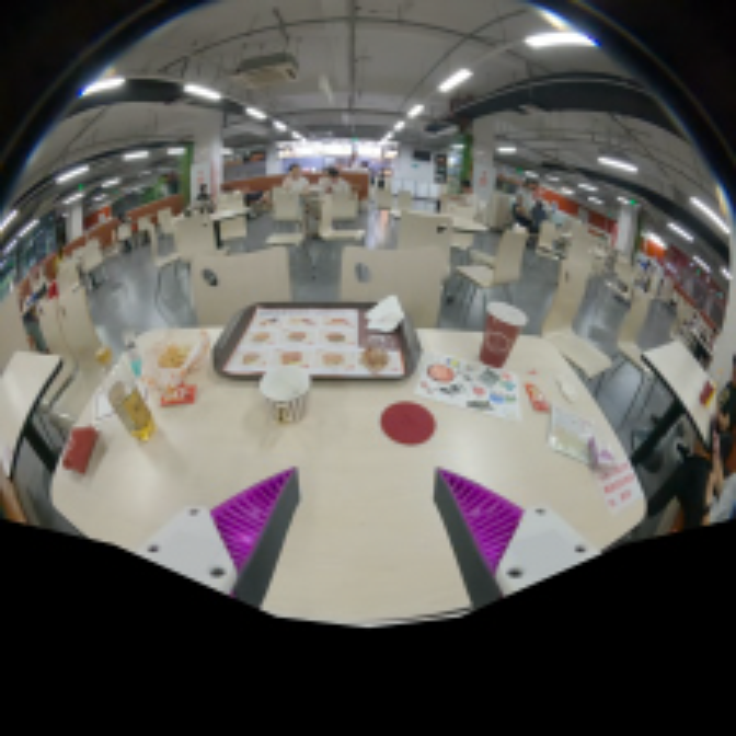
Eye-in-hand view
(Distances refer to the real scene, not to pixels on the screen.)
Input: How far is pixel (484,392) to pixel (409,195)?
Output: 418.6 cm.
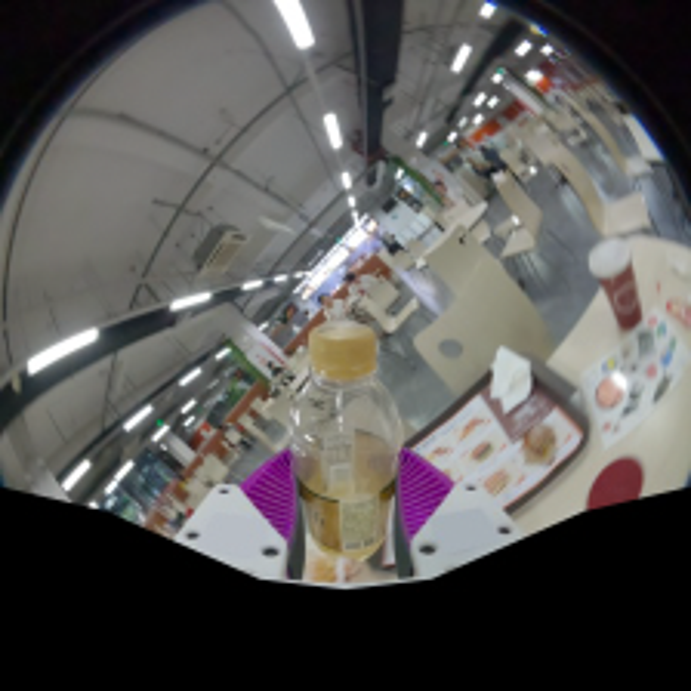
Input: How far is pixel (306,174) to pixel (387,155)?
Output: 245.1 cm.
